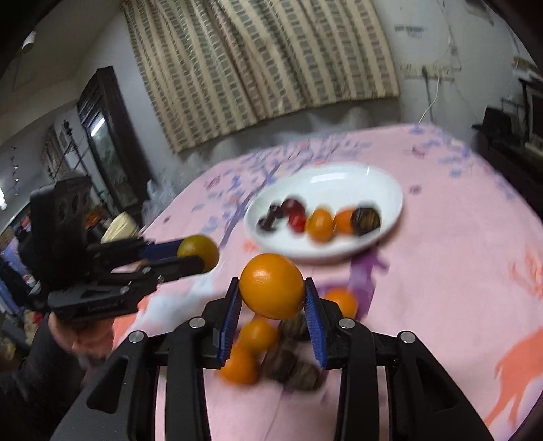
Query: is the orange fruit located at <272, 290> down or up from the white plate located at <336, 186> in the photo? one word answer
Result: down
Query: Seen from the camera, does the white plate located at <336, 186> have to move closer or farther to get over to the orange fruit located at <272, 290>?
Result: closer
Query: Considering the gripper fingers open to 0.65 inches, is the orange fruit located at <272, 290> narrow enough to fit between them? True or false?
Result: false
